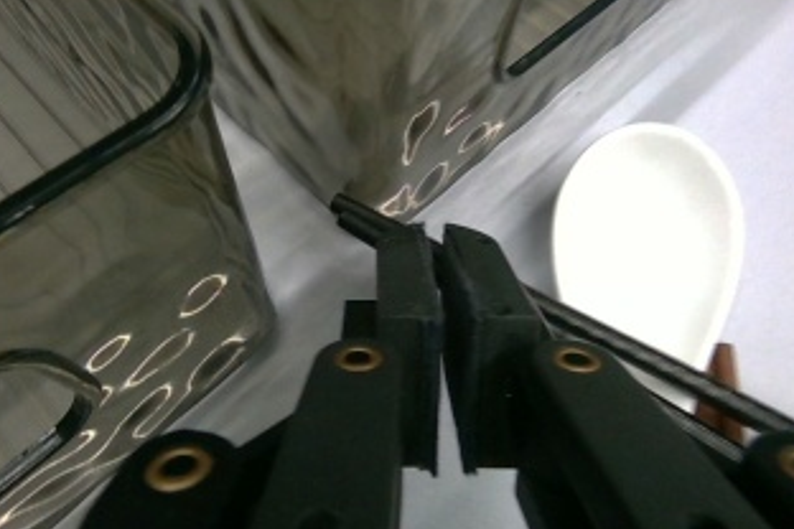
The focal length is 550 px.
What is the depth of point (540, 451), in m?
0.064
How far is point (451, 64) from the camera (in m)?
0.095
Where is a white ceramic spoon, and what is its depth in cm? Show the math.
Location: (647, 217)
Opposite edges: (563, 187), (739, 273)
Size in the image = sqrt((739 - 563)**2 + (273 - 187)**2) = 196 px
Physical size ~ 4.2 cm
Depth = focal length * physical size / size in the image = 550 * 4.2 / 196 = 11.8 cm
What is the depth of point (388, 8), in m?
0.073
